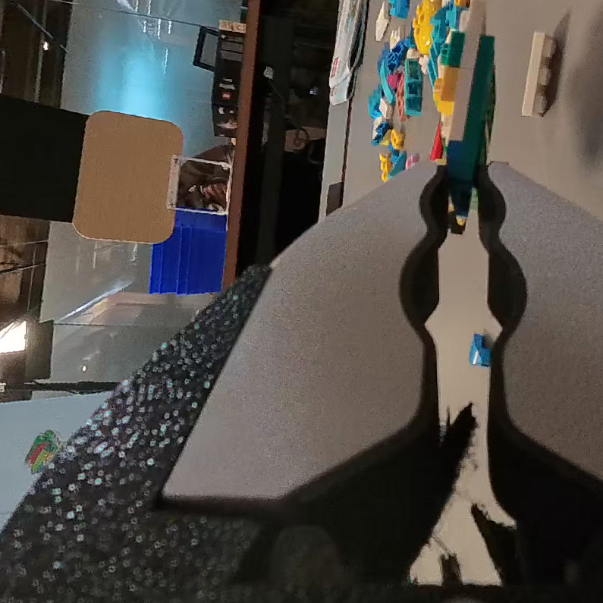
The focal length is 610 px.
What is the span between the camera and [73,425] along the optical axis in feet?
1.926

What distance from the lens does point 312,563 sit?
63 mm

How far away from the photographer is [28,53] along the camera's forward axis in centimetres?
384.4

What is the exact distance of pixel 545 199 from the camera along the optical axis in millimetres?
103

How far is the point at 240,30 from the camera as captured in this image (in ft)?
5.903

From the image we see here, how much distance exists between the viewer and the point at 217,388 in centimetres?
8.3

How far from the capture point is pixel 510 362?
0.077 metres
